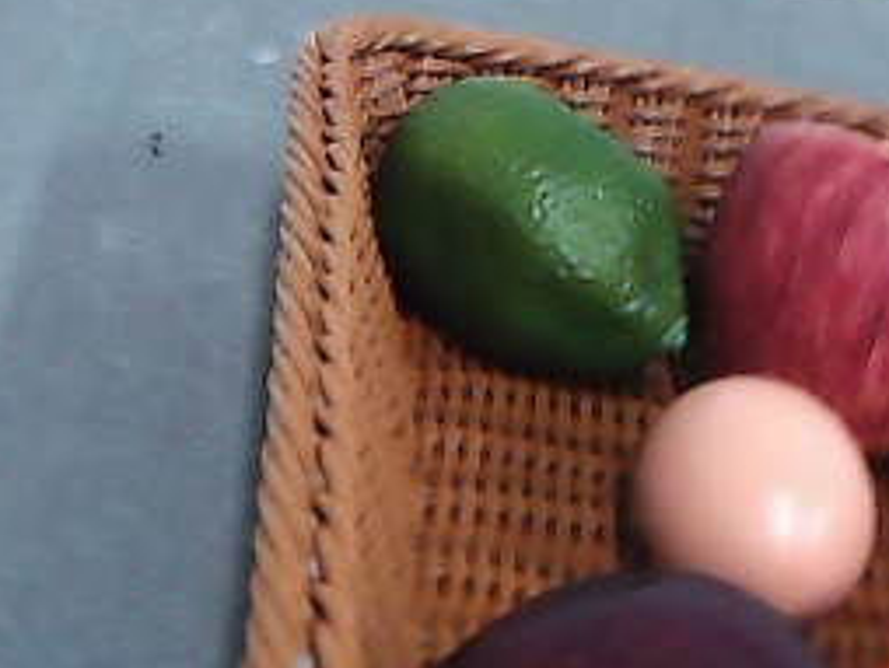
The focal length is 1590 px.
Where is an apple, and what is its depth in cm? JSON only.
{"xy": [869, 264], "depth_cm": 33.4}
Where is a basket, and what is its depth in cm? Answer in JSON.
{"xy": [432, 487], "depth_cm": 33.4}
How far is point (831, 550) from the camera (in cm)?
28.7
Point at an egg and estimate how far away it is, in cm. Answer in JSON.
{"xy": [754, 487], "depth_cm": 29.2}
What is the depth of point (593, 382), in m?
0.38
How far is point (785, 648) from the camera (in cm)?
22.2
